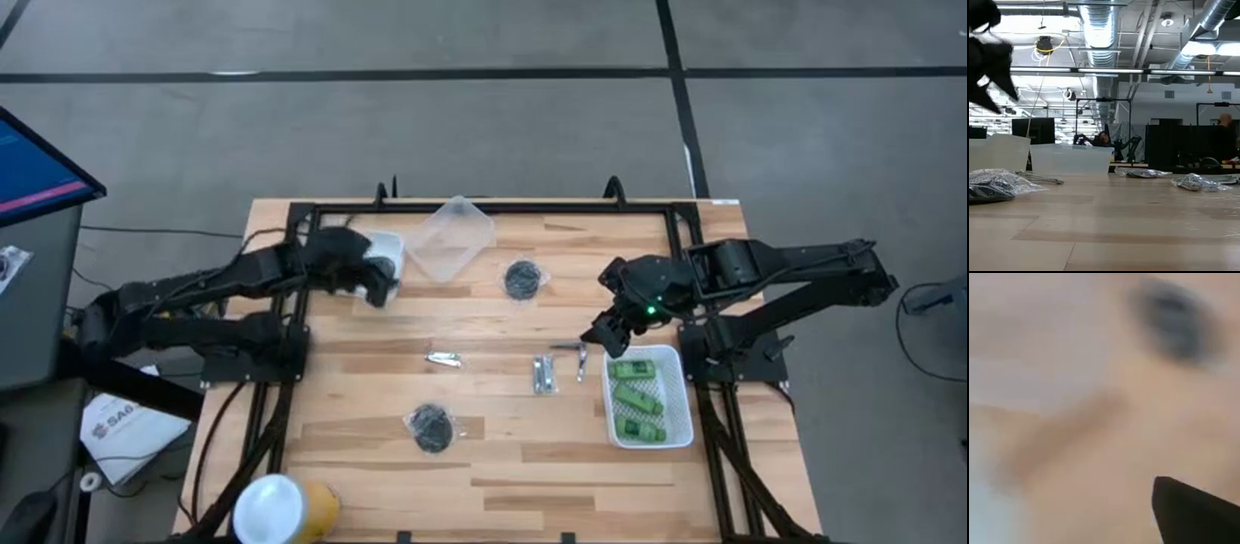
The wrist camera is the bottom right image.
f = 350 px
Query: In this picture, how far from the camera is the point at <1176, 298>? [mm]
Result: Close to 418 mm.
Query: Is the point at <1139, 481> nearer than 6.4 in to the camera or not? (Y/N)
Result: N
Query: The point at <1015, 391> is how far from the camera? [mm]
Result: It's about 271 mm away.
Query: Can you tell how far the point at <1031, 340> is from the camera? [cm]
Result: That's 29.8 cm.
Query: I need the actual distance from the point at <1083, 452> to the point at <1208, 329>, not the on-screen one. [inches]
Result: Straight line: 9.0 in.
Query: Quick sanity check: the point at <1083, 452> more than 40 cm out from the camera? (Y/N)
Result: N
